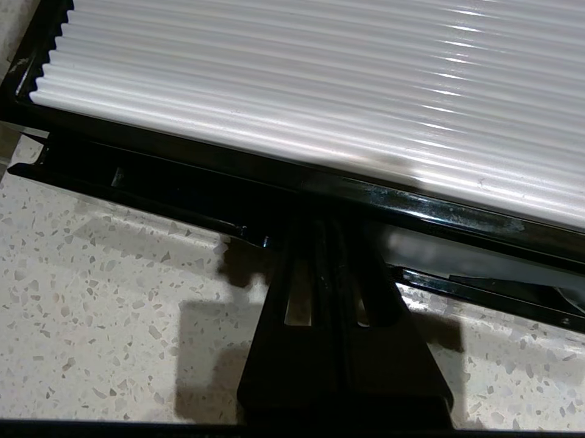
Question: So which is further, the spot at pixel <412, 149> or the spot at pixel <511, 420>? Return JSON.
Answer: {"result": "spot at pixel <511, 420>"}

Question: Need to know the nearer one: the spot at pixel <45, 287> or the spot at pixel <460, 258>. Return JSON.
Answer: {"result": "spot at pixel <460, 258>"}

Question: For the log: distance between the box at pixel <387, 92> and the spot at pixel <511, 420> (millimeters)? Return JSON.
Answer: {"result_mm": 130}

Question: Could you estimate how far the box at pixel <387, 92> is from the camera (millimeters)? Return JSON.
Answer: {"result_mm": 109}

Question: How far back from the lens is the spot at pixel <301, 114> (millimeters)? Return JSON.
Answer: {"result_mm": 109}

